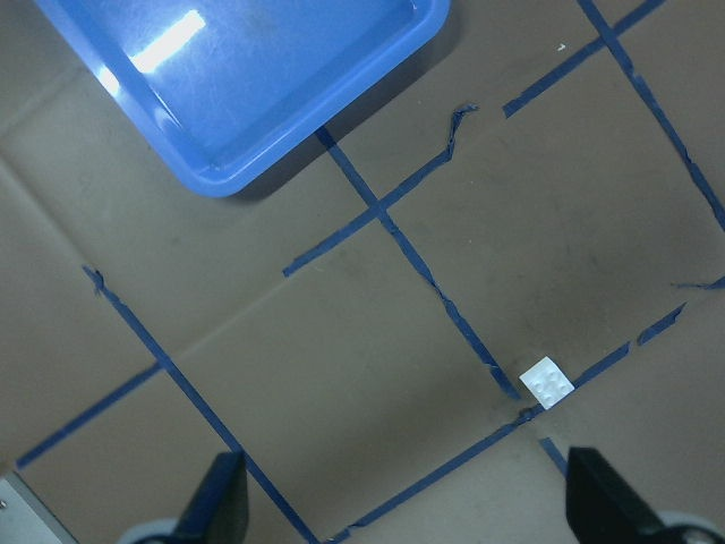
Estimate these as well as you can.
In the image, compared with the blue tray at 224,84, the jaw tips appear lower.
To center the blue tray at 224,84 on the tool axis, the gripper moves 13.2 centimetres left and 18.4 centimetres up.
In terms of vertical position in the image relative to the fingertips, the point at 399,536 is further down.
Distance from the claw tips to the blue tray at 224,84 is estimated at 38.2 centimetres.
